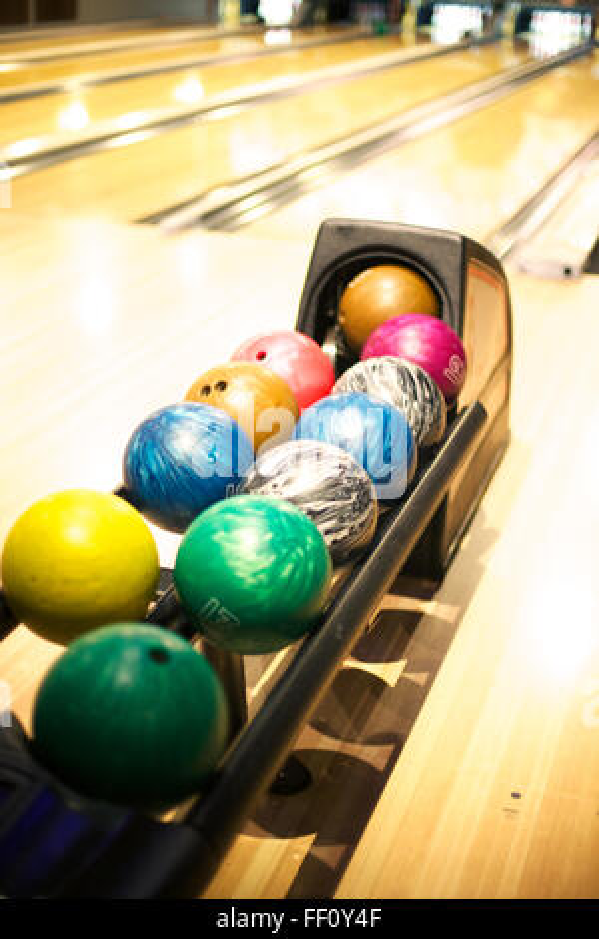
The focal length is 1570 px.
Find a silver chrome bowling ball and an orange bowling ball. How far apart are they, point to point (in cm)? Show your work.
Silver chrome bowling ball: at (320, 492), depth ≈ 251.5 cm
Orange bowling ball: at (250, 400), depth ≈ 278.5 cm
Offset across the image ≈ 19.9 cm
Depth offset = 278.5 - 251.5 = 27.0 cm
Straight-line distance = √(offset across the image² + depth offset²) = √(19.9² + 27.0²) = 33.5 cm
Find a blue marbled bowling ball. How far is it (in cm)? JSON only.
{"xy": [184, 462], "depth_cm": 258.9}
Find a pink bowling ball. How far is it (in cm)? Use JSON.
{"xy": [422, 348], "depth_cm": 299.8}
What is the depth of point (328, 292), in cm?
333.1
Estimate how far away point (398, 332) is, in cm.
304.5
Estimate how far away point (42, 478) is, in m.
3.402
